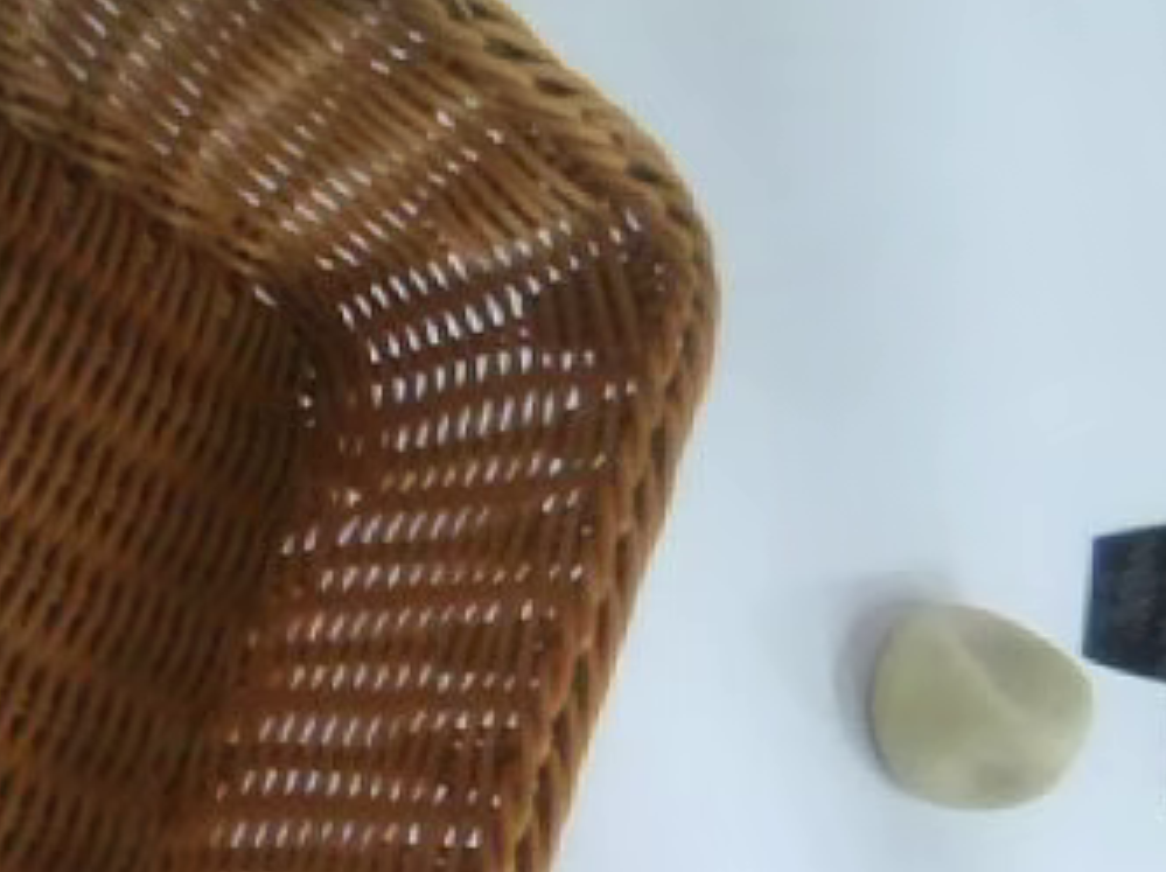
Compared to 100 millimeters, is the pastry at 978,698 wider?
Nope.

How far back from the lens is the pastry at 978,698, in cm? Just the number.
49.6

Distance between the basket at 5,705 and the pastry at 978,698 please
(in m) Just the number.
0.288

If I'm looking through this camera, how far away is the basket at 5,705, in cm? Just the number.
33.1

